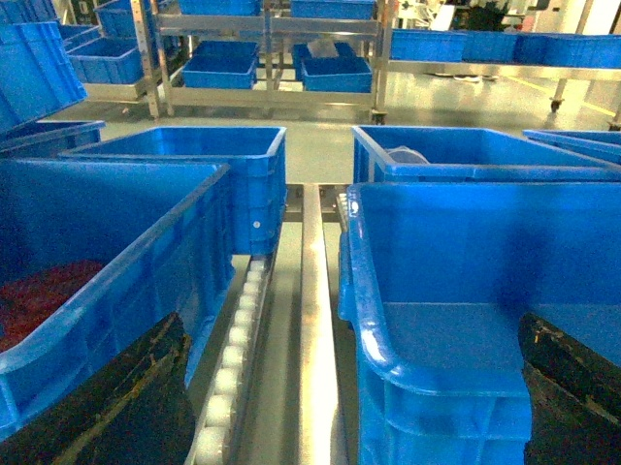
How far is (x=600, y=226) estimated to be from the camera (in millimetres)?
467

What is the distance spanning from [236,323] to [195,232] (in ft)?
0.431

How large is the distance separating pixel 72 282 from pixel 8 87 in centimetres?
45.4

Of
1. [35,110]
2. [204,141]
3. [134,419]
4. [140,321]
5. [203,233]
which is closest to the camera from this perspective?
[134,419]

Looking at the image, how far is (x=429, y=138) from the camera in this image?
987 millimetres

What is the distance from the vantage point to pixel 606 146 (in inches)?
28.30

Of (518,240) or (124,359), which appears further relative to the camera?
(518,240)

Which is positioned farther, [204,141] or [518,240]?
[204,141]

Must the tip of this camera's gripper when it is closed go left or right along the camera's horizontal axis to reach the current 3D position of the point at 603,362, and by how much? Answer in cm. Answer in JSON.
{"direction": "right", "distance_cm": 4.9}

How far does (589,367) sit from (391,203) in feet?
1.265

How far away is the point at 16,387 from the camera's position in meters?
0.160

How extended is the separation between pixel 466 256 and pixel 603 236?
0.544 feet

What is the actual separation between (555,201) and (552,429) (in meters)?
0.443

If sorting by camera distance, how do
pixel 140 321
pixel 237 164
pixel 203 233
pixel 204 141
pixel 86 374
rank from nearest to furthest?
pixel 86 374 < pixel 140 321 < pixel 203 233 < pixel 237 164 < pixel 204 141

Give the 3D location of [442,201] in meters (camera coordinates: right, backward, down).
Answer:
(0.145, -0.456, -0.046)

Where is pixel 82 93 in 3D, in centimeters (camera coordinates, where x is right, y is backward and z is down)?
(-54.3, -89.3, -34.1)

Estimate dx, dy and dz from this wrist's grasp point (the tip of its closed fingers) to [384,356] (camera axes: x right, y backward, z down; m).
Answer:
(0.021, -0.076, 0.030)

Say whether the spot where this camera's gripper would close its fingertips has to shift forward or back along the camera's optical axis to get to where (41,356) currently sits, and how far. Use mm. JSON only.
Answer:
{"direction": "forward", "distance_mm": 70}

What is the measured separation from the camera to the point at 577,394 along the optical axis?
78 millimetres

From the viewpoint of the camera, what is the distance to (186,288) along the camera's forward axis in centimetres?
38.9

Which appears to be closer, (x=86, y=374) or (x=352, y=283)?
(x=86, y=374)

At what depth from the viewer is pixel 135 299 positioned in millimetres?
268

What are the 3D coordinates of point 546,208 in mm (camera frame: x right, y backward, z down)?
(270, -460, -38)

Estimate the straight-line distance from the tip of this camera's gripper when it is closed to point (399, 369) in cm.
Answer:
8.0

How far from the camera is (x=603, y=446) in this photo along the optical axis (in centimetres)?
7.3

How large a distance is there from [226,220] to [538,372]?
0.500 metres

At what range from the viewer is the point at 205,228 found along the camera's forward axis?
44.8 centimetres
